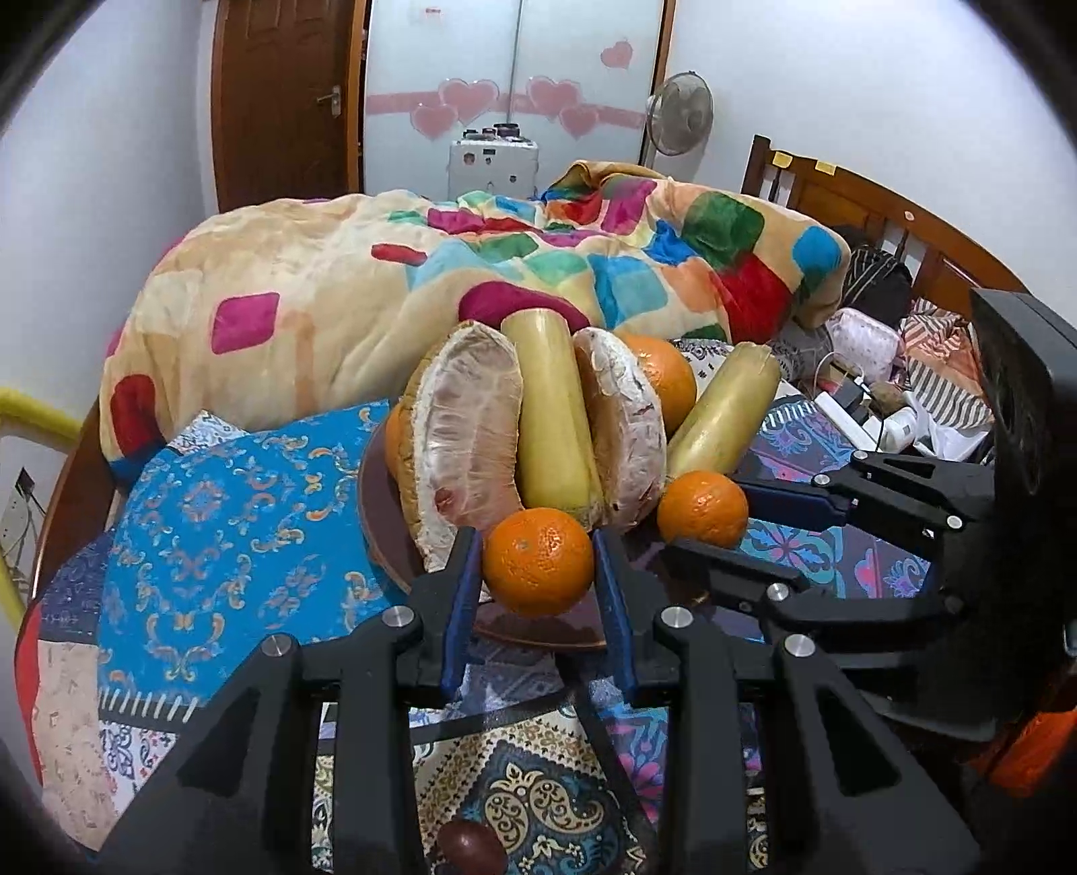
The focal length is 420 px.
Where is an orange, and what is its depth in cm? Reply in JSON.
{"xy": [536, 554], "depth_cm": 10.9}
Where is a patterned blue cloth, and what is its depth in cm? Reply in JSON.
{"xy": [241, 542], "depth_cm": 17.0}
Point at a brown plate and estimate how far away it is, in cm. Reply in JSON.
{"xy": [577, 630], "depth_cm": 14.1}
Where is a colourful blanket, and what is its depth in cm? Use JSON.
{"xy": [282, 311], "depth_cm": 39.4}
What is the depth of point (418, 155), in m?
1.529
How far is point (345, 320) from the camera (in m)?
0.410
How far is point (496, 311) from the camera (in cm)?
40.5
